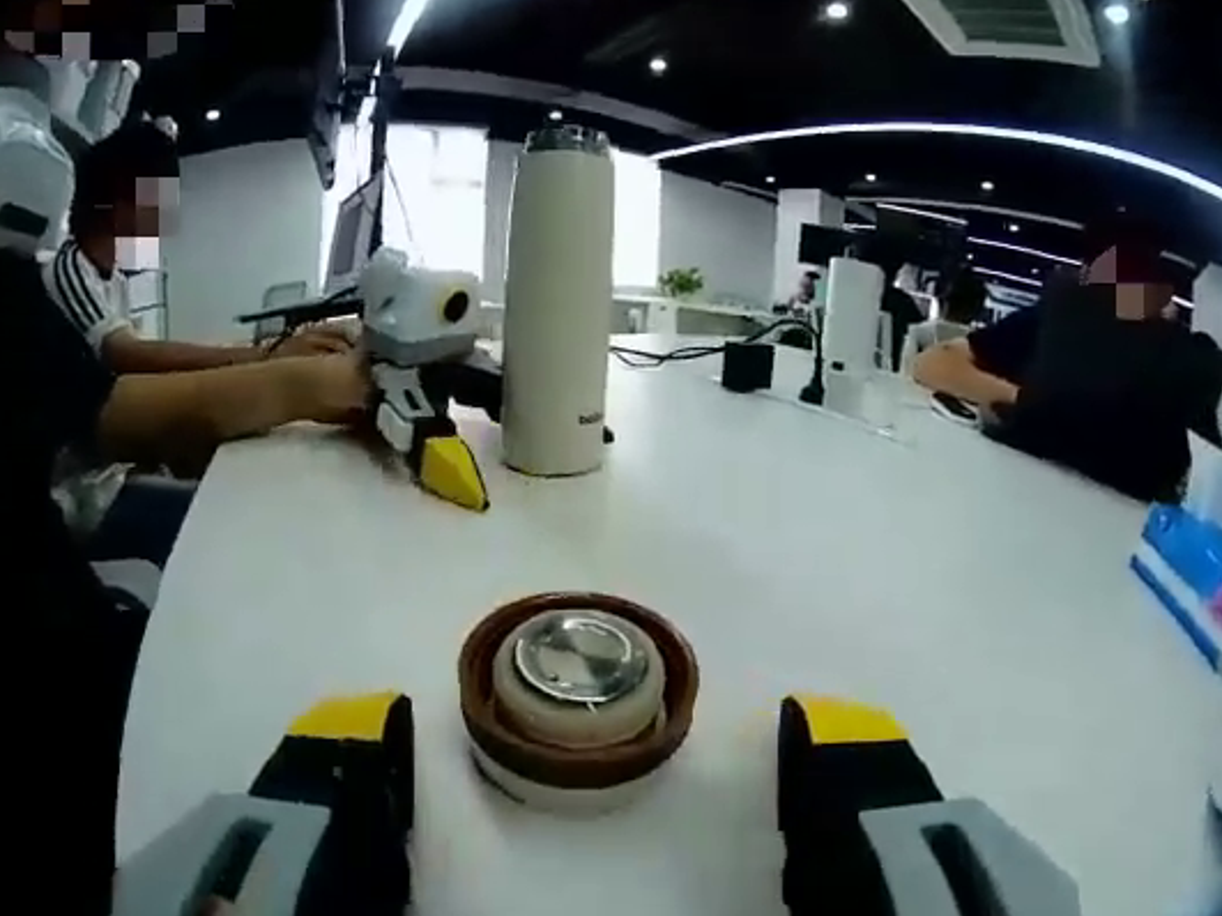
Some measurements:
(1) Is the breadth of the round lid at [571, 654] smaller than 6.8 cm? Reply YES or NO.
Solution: YES
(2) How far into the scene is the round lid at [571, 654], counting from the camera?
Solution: It's 11.0 cm away.
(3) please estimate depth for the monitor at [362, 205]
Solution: 78.7 cm, roughly.
